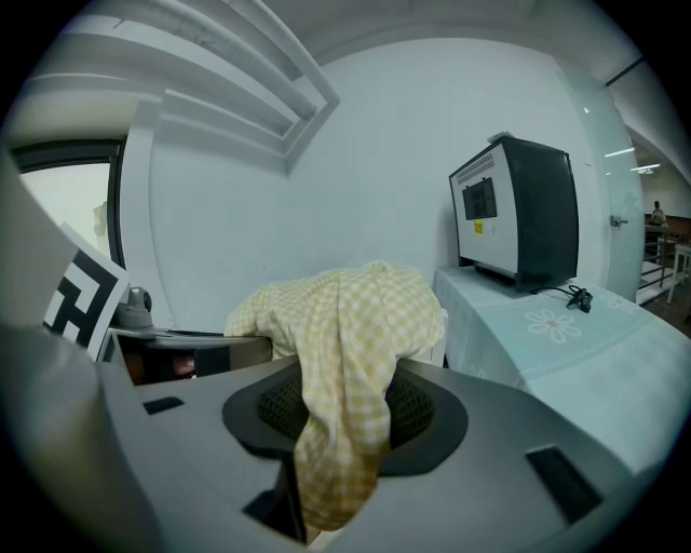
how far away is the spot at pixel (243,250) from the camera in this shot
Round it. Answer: 78 centimetres.
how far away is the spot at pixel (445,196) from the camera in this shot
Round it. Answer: 80 centimetres.
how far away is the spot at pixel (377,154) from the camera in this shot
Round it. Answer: 87 centimetres.
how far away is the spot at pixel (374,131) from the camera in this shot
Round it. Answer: 83 centimetres.
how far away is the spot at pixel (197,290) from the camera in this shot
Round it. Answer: 54 centimetres.
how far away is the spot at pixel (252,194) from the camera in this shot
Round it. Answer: 84 centimetres.
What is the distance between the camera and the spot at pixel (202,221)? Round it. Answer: 57 centimetres.
